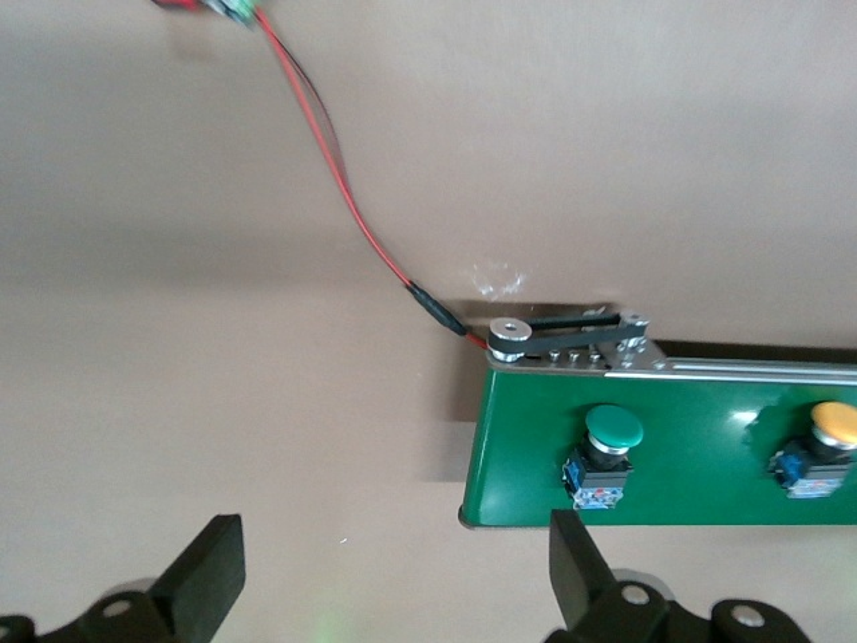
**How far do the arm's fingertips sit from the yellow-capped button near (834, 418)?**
36.7 centimeters

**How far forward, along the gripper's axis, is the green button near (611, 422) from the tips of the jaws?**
19.3 centimeters

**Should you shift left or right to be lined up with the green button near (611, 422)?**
Right

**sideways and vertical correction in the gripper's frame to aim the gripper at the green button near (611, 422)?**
13.4 centimeters right; 2.1 centimeters down

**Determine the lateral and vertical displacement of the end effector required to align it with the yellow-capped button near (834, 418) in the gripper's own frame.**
30.1 centimeters right; 2.2 centimeters down

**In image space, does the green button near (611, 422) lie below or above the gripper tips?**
Above

